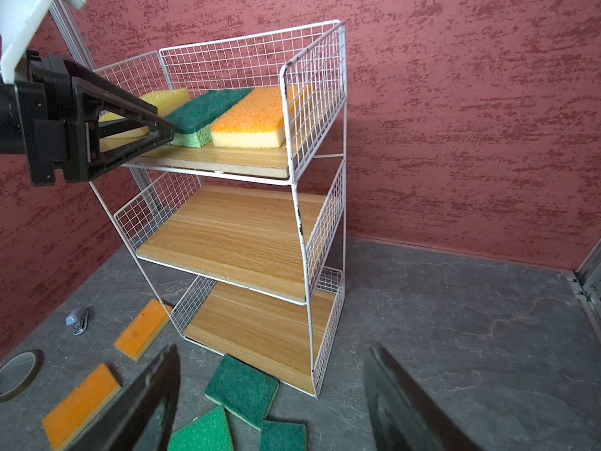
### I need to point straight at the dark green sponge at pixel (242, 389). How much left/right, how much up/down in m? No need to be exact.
left 0.04, then down 0.38

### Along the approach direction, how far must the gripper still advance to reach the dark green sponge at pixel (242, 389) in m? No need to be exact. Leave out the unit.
0.22

